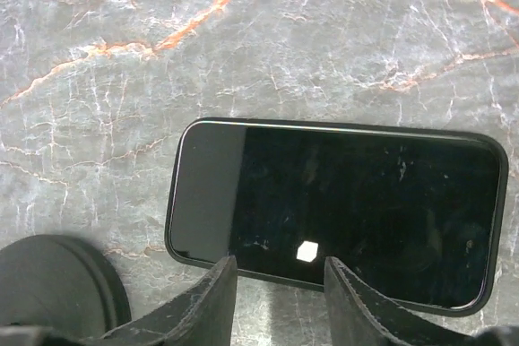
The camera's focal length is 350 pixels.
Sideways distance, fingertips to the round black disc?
12.0 centimetres left

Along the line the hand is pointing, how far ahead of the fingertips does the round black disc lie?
1.4 centimetres

